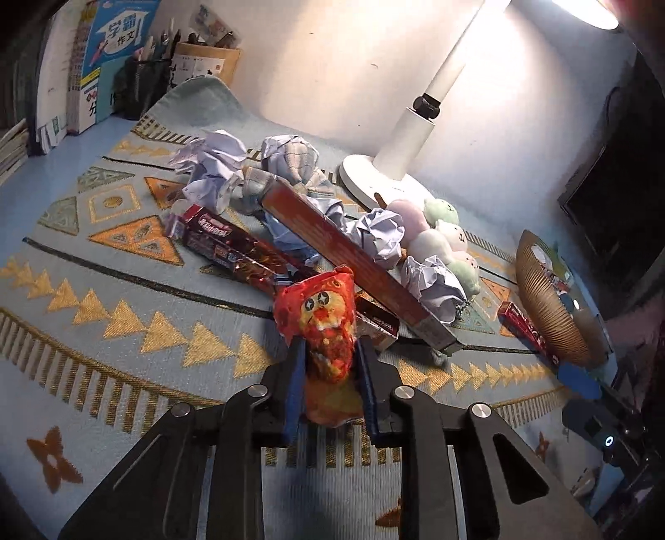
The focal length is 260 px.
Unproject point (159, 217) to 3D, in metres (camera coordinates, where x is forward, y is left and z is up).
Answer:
(0.162, 0.132, 0.047)

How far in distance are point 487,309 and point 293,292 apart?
0.795 ft

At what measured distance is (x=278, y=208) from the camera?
12.9cm

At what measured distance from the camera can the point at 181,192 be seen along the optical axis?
7.32 inches

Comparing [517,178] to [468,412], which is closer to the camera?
[468,412]

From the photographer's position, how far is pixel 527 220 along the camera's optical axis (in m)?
0.46

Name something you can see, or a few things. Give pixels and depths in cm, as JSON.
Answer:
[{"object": "orange snack bag", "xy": [321, 327], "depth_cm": 11.6}, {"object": "long red box", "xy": [353, 258], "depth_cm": 14.0}]

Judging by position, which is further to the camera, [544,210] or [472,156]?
[544,210]

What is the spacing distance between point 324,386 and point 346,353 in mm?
18

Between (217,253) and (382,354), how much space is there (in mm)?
128

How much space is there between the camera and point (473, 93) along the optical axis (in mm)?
284

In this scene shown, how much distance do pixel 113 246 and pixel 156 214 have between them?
0.146 feet

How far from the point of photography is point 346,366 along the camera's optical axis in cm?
10.9

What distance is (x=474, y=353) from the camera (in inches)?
8.01

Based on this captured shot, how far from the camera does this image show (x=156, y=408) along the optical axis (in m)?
0.09

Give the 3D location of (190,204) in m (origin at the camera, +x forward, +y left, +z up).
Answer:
(0.157, 0.099, 0.052)

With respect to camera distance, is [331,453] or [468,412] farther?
[331,453]

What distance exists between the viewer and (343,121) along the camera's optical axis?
0.35 metres
